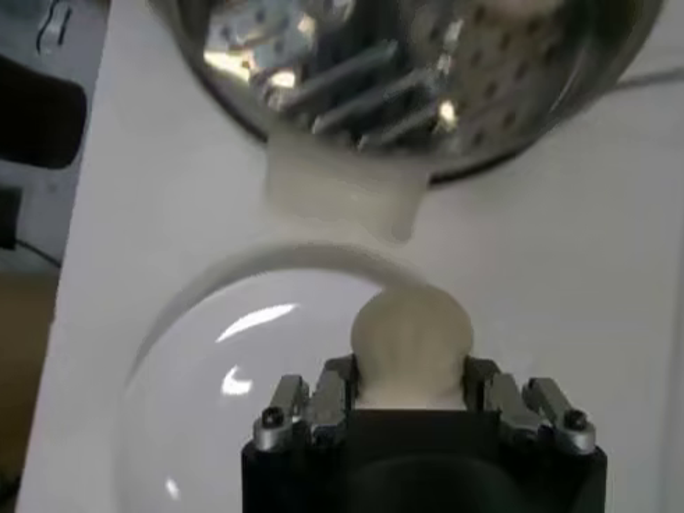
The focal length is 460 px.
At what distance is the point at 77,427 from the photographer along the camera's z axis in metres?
0.415

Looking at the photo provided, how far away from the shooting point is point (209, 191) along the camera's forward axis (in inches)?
16.82

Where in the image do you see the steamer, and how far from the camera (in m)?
(417, 70), 0.289 m

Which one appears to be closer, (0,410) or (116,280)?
(116,280)

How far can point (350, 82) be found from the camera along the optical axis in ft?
0.947

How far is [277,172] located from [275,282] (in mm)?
104

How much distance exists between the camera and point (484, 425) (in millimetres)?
150

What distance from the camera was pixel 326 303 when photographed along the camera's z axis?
41.2 centimetres

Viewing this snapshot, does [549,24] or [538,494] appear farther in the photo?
[549,24]

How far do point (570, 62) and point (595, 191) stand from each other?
197 mm

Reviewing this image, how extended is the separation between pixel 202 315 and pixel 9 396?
3.314 feet

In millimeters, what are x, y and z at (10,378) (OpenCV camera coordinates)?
(-761, 282, 1126)

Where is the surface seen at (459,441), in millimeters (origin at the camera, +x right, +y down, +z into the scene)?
(38, 59, 142)

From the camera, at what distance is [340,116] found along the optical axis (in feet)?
0.945

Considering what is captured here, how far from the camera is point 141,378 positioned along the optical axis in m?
0.395

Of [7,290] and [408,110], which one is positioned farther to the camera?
[7,290]

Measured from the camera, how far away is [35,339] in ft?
3.697

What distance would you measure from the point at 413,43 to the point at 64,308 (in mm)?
363
